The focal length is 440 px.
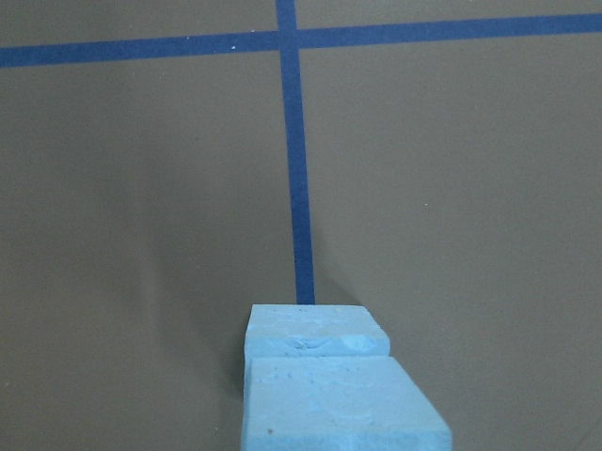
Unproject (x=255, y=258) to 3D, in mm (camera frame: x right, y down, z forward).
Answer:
(-25, 17, 239)

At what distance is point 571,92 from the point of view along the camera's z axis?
24.1cm

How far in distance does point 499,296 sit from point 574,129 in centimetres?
10.2

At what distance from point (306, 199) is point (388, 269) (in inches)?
2.38

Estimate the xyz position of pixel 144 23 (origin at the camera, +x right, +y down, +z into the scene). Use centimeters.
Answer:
(-8.2, -10.6, 22.7)

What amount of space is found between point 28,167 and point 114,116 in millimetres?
52

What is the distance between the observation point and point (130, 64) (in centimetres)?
22.8

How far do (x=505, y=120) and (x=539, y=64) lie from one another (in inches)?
1.41

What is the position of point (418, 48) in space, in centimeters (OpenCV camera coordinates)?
(6.3, -9.7, 23.5)

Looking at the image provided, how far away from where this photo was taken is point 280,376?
5.87 inches

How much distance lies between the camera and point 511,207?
0.801 ft

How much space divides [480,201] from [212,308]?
16.0 cm

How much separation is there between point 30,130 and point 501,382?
29.3cm

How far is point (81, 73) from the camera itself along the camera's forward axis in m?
0.23

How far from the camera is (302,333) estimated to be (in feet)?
0.59

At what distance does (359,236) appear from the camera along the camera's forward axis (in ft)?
0.79

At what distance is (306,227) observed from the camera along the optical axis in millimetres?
239

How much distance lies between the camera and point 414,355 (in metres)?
0.25
